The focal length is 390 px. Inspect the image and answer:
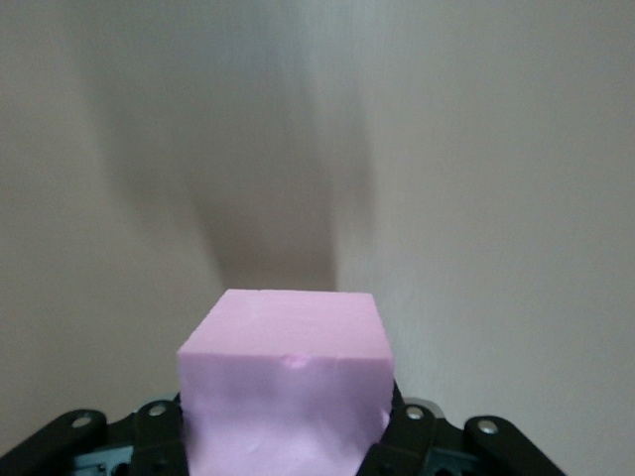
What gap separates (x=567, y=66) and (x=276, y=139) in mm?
159

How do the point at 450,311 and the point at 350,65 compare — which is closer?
the point at 350,65

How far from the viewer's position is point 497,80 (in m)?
0.204

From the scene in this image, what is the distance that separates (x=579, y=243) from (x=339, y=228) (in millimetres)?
140

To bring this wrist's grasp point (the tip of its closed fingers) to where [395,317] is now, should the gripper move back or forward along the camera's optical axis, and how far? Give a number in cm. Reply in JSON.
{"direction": "forward", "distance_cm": 6.8}

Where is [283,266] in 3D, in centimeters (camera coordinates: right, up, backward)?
(-2.2, -1.4, -22.5)

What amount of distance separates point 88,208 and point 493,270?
23.8 centimetres

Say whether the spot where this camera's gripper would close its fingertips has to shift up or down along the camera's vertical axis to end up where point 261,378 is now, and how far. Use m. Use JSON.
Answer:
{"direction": "up", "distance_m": 0.022}

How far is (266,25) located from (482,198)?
0.492ft

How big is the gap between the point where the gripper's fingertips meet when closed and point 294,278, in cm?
7.5

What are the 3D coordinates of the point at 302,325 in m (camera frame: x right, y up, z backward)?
(-0.006, -0.029, -0.132)

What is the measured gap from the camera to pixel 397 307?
230 millimetres

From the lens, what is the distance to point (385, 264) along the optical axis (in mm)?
225

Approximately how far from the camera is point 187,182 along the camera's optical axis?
21.6 centimetres

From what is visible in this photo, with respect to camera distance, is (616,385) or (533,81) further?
(616,385)

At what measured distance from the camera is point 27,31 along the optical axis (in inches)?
7.86

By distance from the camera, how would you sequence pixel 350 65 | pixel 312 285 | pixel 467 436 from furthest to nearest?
pixel 312 285, pixel 350 65, pixel 467 436

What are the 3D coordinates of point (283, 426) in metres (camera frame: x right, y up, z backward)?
(-0.011, -0.056, -0.115)

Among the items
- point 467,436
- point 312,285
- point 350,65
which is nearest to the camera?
point 467,436

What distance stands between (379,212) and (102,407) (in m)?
0.215

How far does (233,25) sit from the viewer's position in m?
0.199

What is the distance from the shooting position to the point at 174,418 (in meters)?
0.111

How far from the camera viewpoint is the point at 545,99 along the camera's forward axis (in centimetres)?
20.6

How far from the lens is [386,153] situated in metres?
0.212

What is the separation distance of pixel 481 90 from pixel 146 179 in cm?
19.0

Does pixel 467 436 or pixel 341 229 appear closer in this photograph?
pixel 467 436

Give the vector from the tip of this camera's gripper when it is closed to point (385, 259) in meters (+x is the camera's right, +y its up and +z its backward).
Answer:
(0.048, 0.052, -0.060)
